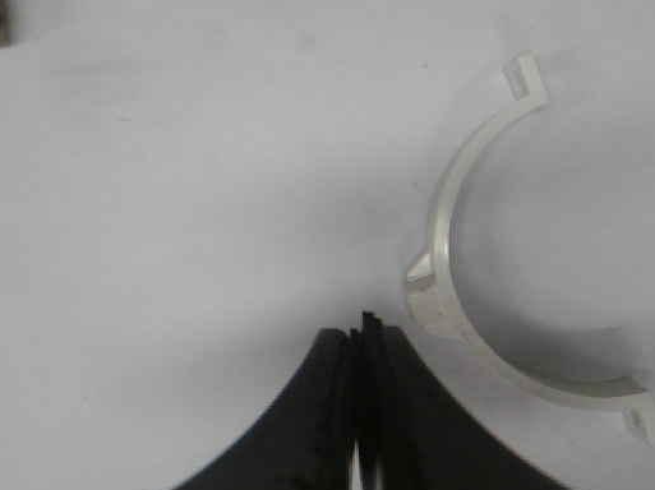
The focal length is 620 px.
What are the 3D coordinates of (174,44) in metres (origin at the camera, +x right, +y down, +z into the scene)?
(-0.061, -0.081, 0.253)

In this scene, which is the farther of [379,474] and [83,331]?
[83,331]

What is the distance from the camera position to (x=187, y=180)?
0.26 m

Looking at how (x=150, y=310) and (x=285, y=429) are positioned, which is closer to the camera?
(x=285, y=429)

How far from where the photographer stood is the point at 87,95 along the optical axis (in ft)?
0.84

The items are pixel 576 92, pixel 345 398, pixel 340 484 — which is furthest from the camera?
pixel 576 92

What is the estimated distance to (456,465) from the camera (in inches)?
2.88

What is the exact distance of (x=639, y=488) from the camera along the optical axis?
0.24 metres

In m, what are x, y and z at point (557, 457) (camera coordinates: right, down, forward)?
(0.091, 0.084, 0.247)

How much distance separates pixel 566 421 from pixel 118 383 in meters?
0.18

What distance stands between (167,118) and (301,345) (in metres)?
0.11

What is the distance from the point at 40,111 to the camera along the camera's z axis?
0.26 meters

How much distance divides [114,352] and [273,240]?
7.8 centimetres

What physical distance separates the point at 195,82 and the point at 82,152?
0.05m

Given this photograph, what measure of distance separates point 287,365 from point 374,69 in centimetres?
12.4

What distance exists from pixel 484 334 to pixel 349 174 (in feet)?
0.28

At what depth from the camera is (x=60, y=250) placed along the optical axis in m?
0.26

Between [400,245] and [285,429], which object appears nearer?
[285,429]

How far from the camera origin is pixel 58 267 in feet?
0.85

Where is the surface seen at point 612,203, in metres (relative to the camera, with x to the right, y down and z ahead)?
(0.113, -0.016, 0.244)

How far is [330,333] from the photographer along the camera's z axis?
12.2 centimetres

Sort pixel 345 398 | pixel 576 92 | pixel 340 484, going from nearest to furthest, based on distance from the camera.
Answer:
pixel 340 484 → pixel 345 398 → pixel 576 92

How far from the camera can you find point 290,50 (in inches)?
9.87
